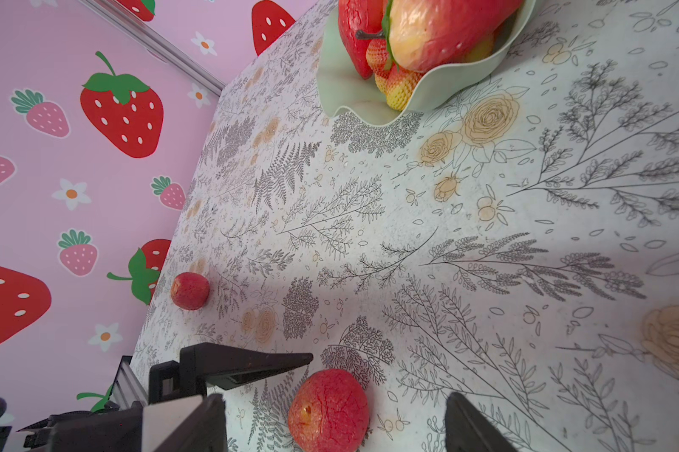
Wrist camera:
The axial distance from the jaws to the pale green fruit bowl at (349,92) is twenty-four centimetres.
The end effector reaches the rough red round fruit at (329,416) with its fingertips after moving zero centimetres to the left, eight centimetres down and five centimetres forward.
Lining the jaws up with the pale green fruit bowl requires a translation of two centimetres to the right and nine centimetres up.
